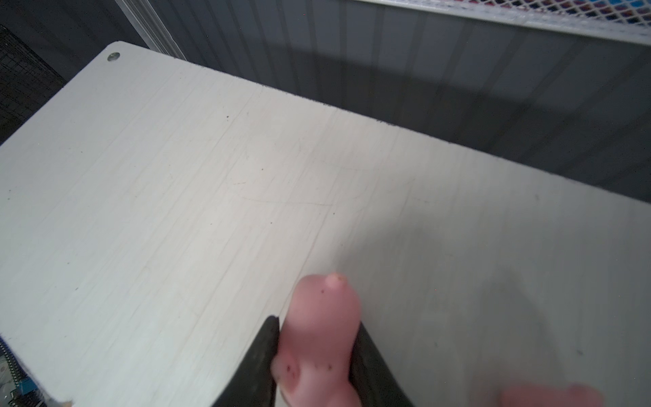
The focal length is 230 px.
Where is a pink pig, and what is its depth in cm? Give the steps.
Position in the image: (310, 363)
Opposite edges: (278, 340), (354, 340)
Size in pixels = 354 - 278 = 76 px
Actual size ≈ 2.7 cm
Depth = focal length · actual size / size in pixels = 230 · 2.7 / 76 = 8.2 cm
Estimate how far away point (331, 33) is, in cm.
37.3
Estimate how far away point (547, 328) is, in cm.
9.2
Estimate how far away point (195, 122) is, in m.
0.164
